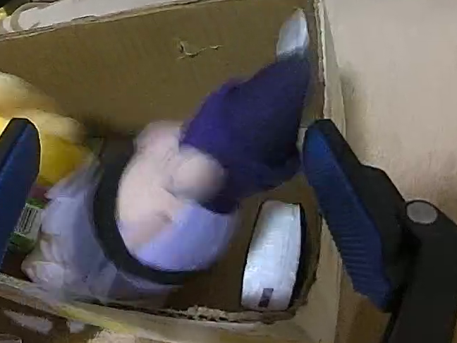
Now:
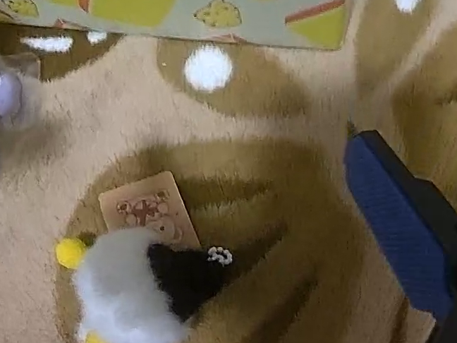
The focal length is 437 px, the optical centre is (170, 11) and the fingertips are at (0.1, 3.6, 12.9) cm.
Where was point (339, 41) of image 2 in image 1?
out of view
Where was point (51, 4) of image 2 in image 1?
[31, 290]
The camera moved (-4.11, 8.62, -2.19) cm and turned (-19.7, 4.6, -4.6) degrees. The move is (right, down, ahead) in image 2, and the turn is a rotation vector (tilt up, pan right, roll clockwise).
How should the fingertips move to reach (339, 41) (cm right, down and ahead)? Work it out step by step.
In image 1: out of view, so can't triangulate
Depth by eye ≈ 21.5 cm
Right of the camera ≈ 8.8 cm
Down from the camera ≈ 1.6 cm
From the fingertips = (right, down, depth) − fingertips = (8.8, 1.6, 21.5) − (0.1, 3.6, 12.9) = (8.7, -2.0, 8.6) cm
Between the fingers? no
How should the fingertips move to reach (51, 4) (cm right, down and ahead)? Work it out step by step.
In image 1: (31, 290)
Lens distortion: too large to triangulate
Depth by eye ≈ 25.5 cm
Right of the camera ≈ -7.1 cm
Down from the camera ≈ -0.4 cm
From the fingertips = (right, down, depth) − fingertips = (-7.1, -0.4, 25.5) − (0.1, 3.6, 12.9) = (-7.2, -4.0, 12.6) cm
Between the fingers? no
